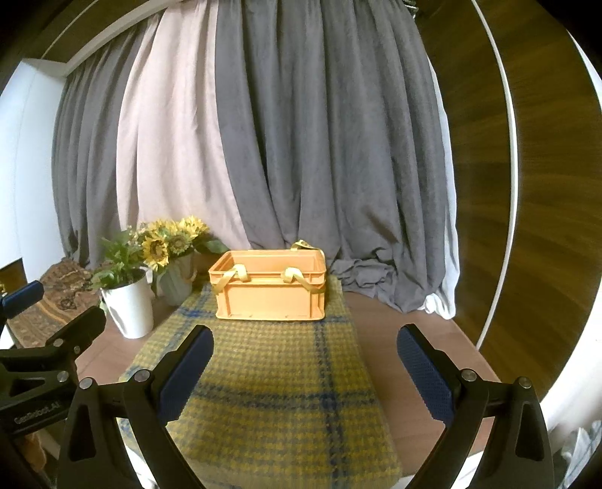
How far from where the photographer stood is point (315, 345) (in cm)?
49.5

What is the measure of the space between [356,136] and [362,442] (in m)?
0.702

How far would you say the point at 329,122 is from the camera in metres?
0.605

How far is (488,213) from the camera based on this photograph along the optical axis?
0.406 metres

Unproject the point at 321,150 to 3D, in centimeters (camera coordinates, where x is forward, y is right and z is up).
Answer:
(61.3, 4.9, 30.9)

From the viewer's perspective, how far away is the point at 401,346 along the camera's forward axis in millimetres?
98

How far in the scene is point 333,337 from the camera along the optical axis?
52.2 cm

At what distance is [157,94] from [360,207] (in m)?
0.819

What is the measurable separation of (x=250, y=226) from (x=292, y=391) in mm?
588

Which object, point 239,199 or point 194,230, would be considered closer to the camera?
point 194,230

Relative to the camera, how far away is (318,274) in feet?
1.780

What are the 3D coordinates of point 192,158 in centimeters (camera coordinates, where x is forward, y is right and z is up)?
(64.9, -36.9, 33.1)

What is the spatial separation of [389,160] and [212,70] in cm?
69.1

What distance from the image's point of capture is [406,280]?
24.86 inches

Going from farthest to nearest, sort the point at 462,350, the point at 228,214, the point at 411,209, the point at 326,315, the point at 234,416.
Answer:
the point at 228,214 > the point at 326,315 > the point at 411,209 > the point at 462,350 > the point at 234,416

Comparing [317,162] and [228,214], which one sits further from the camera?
[228,214]

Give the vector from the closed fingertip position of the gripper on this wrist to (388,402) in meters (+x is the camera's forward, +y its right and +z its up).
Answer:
(0.205, 0.149, -0.219)

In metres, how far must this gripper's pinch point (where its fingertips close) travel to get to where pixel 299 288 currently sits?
0.434

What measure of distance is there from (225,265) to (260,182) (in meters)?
0.264

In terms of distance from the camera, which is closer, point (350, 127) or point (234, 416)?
point (234, 416)

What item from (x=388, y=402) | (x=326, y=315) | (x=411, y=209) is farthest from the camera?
(x=326, y=315)

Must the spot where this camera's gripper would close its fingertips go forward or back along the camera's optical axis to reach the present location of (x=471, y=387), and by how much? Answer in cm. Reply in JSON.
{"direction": "back", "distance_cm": 7.6}

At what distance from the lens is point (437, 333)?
0.514 m

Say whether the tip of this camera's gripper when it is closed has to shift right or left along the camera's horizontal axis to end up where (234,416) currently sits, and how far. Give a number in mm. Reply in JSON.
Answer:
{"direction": "left", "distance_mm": 115}

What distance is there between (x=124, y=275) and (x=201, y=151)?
1.502 ft

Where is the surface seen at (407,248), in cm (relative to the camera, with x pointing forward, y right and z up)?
(62.5, 29.8, 2.8)

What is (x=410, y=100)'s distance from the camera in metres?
0.463
